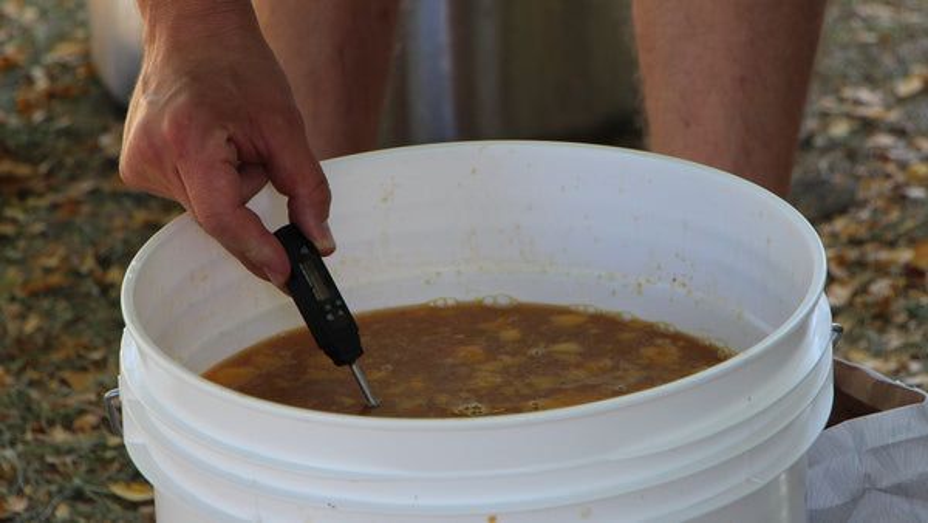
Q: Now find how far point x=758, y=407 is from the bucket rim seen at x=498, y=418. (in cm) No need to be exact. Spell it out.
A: Twelve centimetres.
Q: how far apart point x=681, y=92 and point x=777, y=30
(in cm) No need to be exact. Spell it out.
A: Seven centimetres.
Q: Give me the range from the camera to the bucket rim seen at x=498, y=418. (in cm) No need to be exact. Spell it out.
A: Ninety-six centimetres.
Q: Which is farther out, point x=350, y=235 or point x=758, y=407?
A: Point x=350, y=235.
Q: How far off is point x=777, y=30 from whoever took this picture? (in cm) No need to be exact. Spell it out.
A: One hundred thirty-six centimetres.
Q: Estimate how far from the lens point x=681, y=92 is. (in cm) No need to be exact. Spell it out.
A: One hundred forty centimetres.
